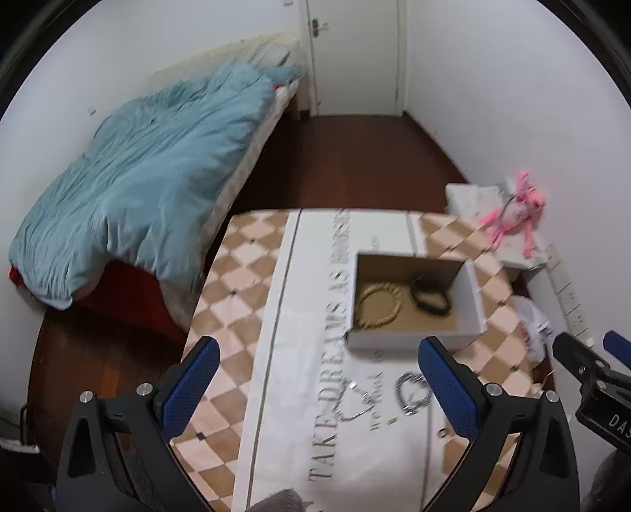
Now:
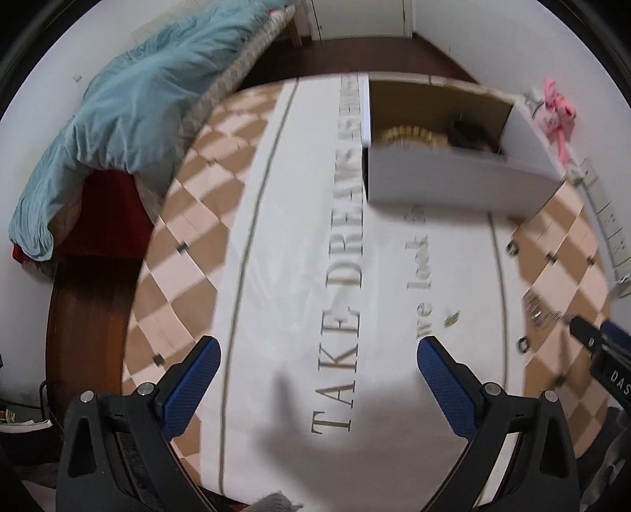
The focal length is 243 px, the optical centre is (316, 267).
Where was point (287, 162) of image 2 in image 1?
[293, 308]
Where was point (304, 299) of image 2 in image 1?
[305, 408]
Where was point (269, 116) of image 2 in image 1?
[277, 254]
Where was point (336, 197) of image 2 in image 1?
[326, 342]
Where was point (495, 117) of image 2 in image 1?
[450, 271]
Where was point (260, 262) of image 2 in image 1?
[276, 382]
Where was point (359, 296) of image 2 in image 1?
[338, 407]
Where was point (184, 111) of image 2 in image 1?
[202, 221]
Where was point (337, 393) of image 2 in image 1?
[324, 459]
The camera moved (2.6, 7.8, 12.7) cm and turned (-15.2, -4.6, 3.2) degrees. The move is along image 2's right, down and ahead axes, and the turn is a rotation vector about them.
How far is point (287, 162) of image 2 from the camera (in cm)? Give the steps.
In image 1: (293, 308)
Lens distortion: too large to triangulate
Depth by eye ≈ 24.3 cm
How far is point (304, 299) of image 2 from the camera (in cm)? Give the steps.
In image 1: (305, 408)
Lens distortion: too large to triangulate
Depth by eye ≈ 18.5 cm
